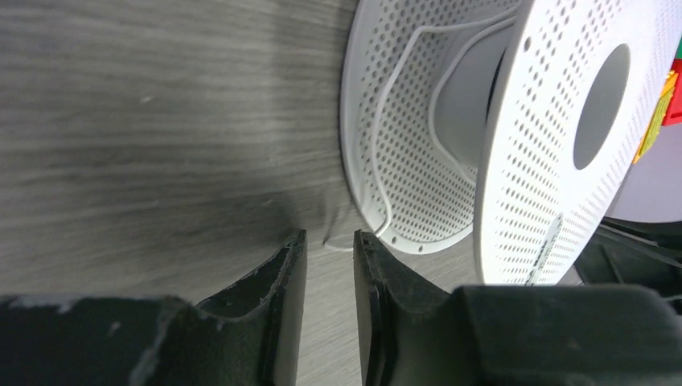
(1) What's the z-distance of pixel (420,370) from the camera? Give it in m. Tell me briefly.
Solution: Looks like 0.053 meters.
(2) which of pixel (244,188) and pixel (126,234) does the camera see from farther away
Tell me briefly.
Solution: Probably pixel (244,188).
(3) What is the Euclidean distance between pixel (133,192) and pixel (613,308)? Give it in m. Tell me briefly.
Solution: Just about 0.112 meters.
